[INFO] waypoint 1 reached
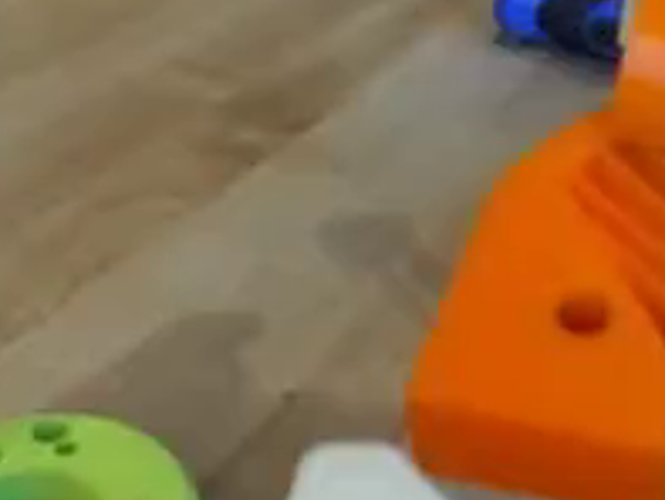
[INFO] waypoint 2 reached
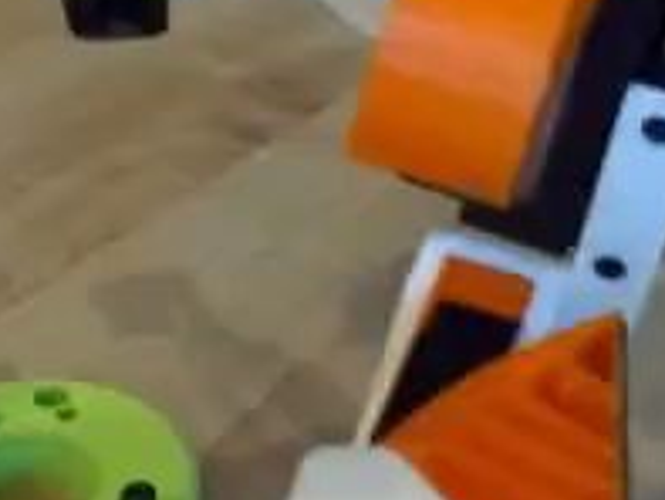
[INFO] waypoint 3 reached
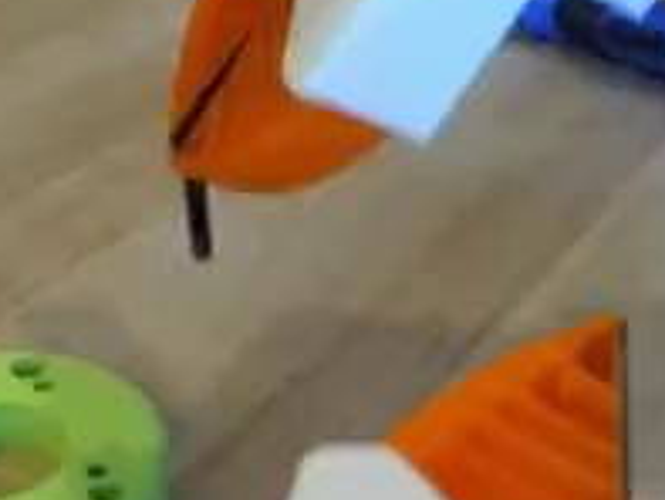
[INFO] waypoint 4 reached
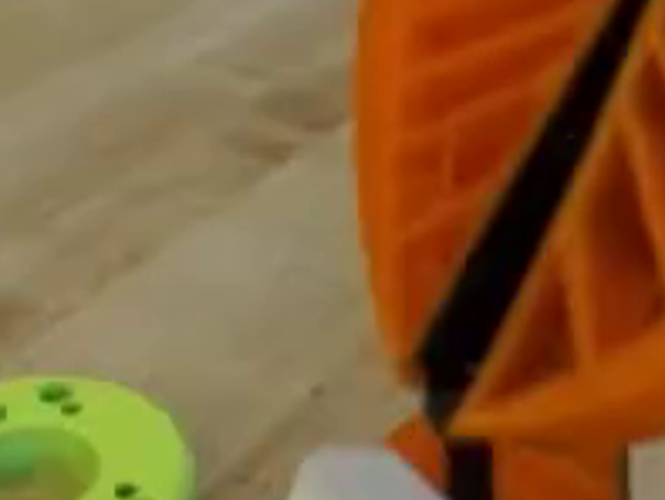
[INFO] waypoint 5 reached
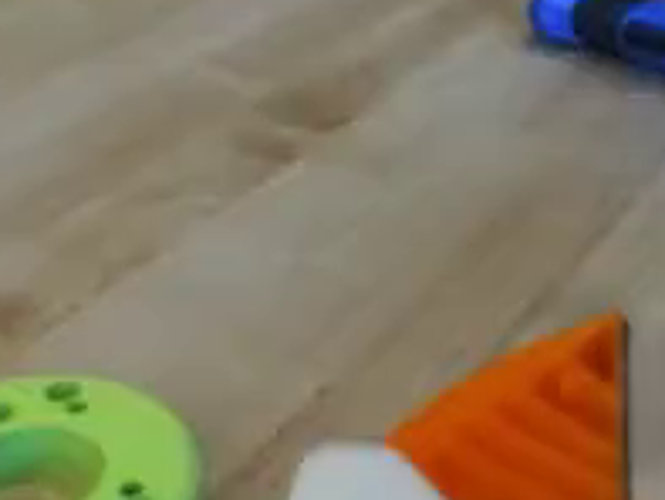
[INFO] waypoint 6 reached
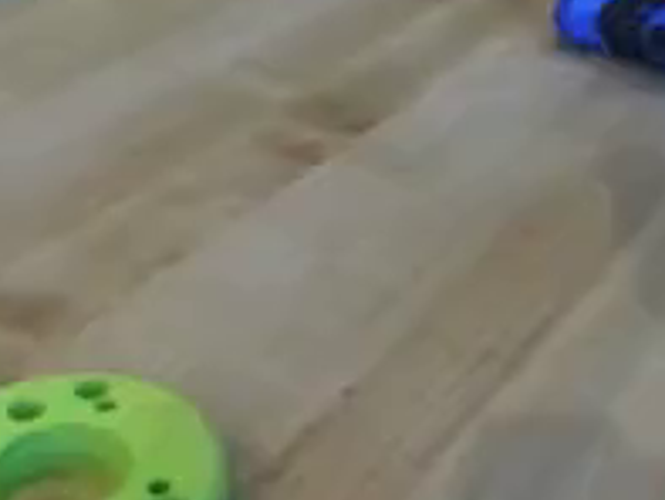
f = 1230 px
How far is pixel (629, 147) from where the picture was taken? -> Close to 22 in.
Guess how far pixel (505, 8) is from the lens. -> That's 27 in.
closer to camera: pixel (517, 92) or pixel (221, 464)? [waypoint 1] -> Pixel (221, 464).
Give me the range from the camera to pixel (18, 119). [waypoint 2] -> Pixel (18, 119) sits about 22 in away.
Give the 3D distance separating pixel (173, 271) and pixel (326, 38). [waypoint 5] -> Roughly 8 in.
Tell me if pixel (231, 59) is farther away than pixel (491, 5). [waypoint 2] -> yes
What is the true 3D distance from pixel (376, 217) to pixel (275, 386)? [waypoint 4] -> Somewhere around 11 in.
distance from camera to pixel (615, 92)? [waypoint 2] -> Pixel (615, 92) sits about 9 in away.
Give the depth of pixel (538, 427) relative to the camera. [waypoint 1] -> Looks like 6 in.
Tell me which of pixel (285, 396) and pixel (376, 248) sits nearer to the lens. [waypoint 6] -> I'd say pixel (285, 396).
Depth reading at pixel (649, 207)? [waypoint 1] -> Close to 7 in.
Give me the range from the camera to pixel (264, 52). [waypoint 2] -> Looks like 24 in.
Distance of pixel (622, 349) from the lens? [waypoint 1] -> Approximately 6 in.
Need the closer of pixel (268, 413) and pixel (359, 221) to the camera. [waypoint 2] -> Pixel (268, 413) is nearer.
